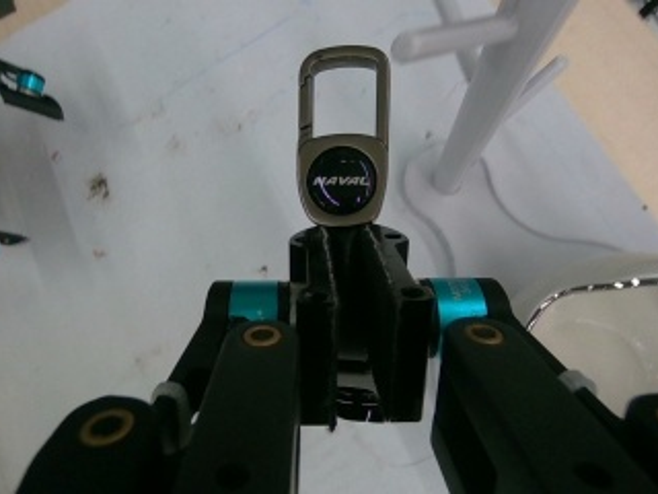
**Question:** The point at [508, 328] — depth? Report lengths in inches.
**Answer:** 3.0 inches

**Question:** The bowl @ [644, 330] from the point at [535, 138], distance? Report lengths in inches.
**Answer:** 5.5 inches

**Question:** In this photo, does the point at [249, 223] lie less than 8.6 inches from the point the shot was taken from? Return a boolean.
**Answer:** false

